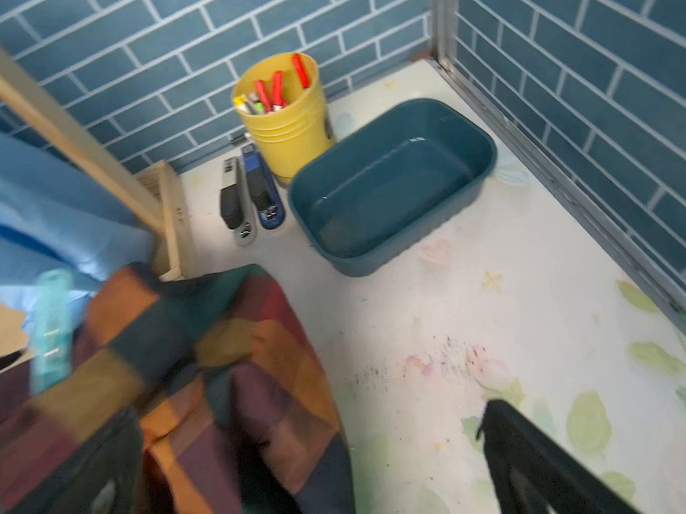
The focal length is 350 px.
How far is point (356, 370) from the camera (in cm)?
39.2
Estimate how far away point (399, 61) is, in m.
0.675
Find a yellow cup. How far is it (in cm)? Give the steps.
Position in the image: (291, 135)
Edges: (251, 136), (323, 94)
Apparent size = sqrt((323 - 251)^2 + (136 - 94)^2) = 83 px
Real size: about 10.5 cm
Depth = focal length * real size / apparent size = 350 * 10.5 / 83 = 44.3 cm
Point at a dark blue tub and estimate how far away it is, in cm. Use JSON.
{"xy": [398, 178], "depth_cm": 50.9}
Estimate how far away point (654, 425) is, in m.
0.304
